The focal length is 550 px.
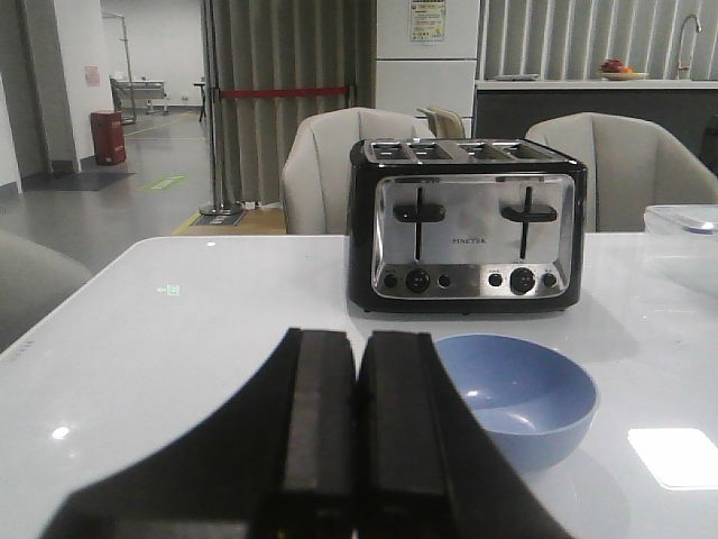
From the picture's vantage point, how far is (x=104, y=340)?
57.6 centimetres

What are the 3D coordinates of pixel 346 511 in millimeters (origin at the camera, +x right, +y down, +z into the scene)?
(-2, 35, 73)

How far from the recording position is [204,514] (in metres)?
0.059

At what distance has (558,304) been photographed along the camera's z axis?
61.9 cm

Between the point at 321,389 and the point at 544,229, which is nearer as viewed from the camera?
the point at 321,389

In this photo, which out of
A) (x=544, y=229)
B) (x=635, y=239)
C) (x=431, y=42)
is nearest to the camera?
(x=544, y=229)

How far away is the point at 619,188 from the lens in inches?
54.99

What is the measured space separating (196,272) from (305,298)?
0.604 ft

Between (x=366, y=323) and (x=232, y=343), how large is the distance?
0.145 m

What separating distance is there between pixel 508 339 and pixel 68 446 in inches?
13.85

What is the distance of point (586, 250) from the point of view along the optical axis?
0.856 m

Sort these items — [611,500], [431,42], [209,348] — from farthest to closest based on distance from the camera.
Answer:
[431,42] → [209,348] → [611,500]

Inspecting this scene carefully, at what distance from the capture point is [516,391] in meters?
0.451

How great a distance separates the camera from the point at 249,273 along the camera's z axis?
762 millimetres

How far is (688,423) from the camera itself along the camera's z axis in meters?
0.442

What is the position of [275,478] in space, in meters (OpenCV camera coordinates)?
(-0.011, 0.031, 0.074)

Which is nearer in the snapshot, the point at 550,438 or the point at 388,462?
the point at 388,462

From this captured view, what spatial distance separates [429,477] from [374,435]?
11 mm

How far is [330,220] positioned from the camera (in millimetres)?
1528

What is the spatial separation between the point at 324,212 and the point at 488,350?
3.583 feet

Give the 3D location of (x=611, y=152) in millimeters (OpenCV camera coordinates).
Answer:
(637, -233, 1401)

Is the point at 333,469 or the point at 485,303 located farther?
the point at 485,303
